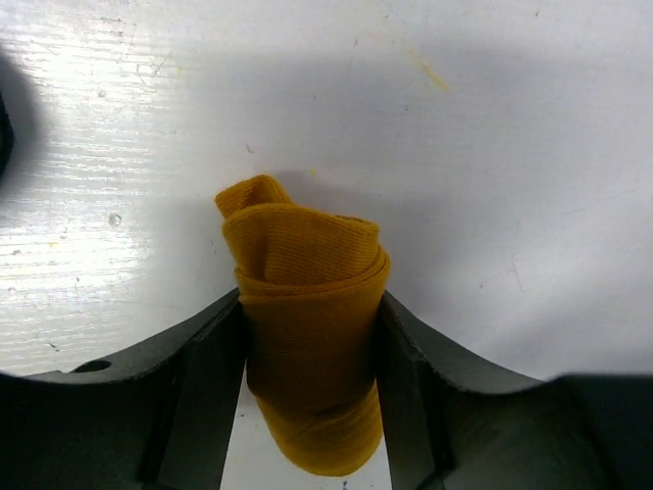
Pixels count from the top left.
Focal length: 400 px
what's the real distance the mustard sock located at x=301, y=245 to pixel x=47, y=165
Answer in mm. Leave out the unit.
82
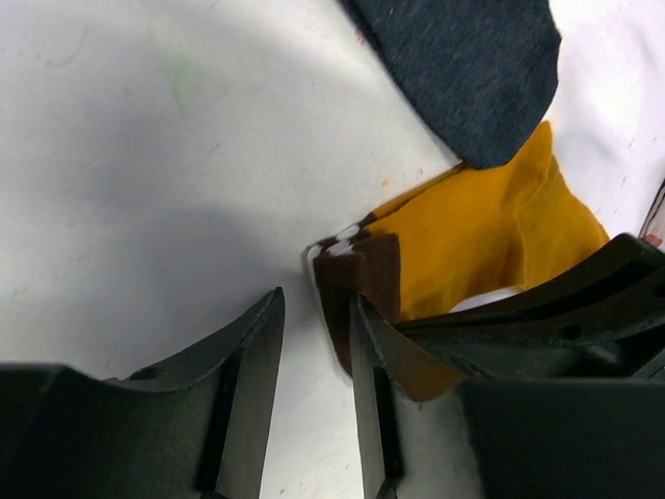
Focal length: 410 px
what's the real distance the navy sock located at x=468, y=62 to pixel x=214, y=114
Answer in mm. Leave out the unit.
110
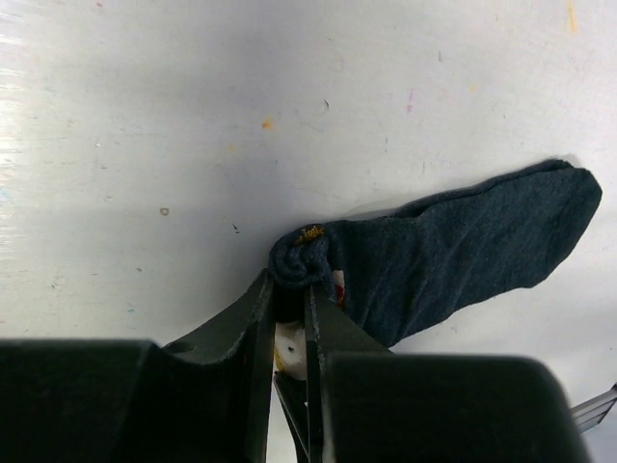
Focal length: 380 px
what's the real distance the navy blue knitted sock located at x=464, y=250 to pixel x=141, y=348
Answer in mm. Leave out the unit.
183
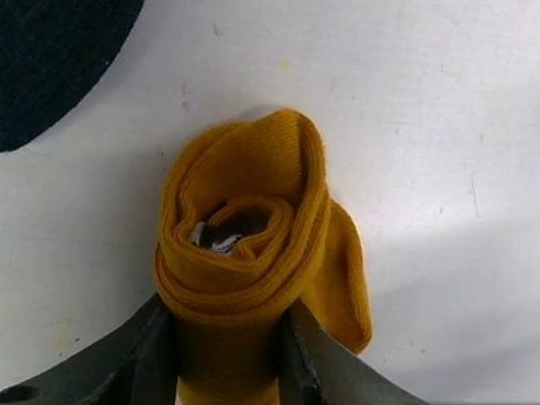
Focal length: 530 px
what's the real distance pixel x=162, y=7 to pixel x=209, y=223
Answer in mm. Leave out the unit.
56
